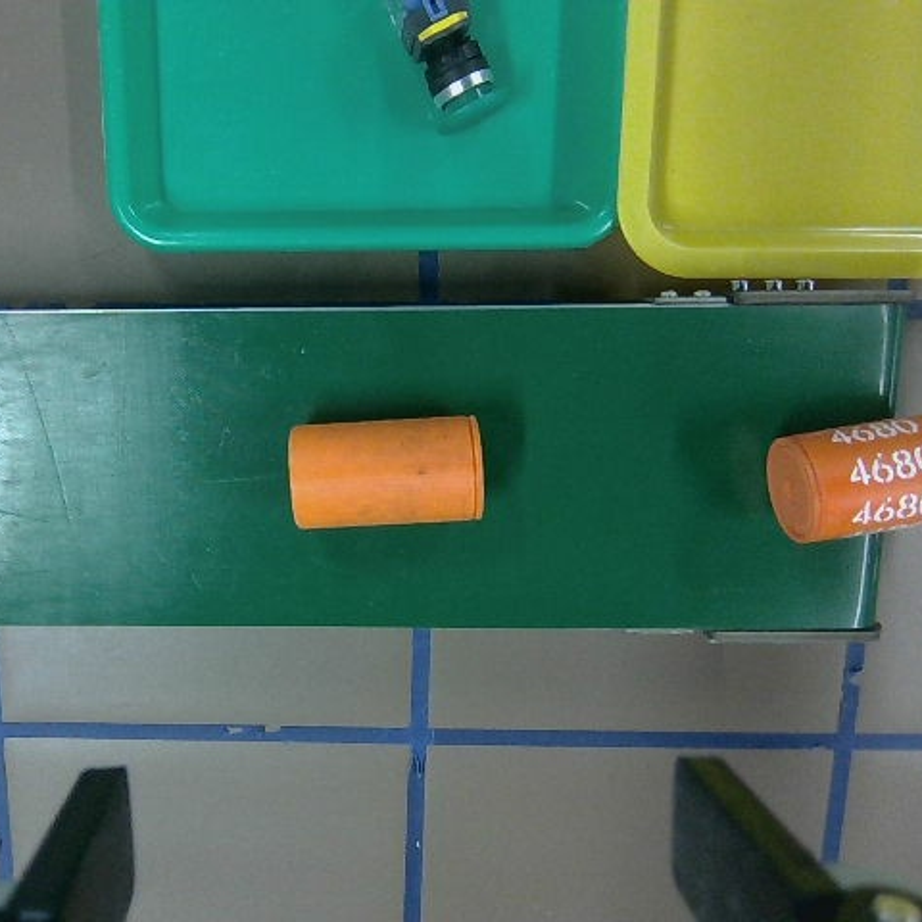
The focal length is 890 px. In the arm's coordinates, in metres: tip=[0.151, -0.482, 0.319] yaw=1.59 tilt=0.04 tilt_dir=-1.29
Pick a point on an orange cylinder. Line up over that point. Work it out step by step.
Orange cylinder: at (392, 471)
Going straight down, the gripper lands at: (382, 528)
Error right in the picture ≈ 0.005 m
Error up in the picture ≈ 0.027 m
Picture right, in the arm's axes = (cos(yaw), sin(yaw)) = (cos(1.59), sin(1.59)) = (-0.019, 1.000)
Picture up, in the arm's axes = (-sin(yaw), cos(yaw)) = (-1.000, -0.019)
Move = error right * picture right + error up * picture up = 0.005 * (-0.019, 1.000) + 0.027 * (-1.000, -0.019) = (-0.027, 0.004) m
Goal = tip + move = (0.151, -0.482) + (-0.027, 0.004) = (0.124, -0.478) m
Length of the move = sqrt((-0.027)^2 + 0.004^2) = 0.027 m
Lined up already (within 0.02 m)? 0.027 >= 0.02, so no
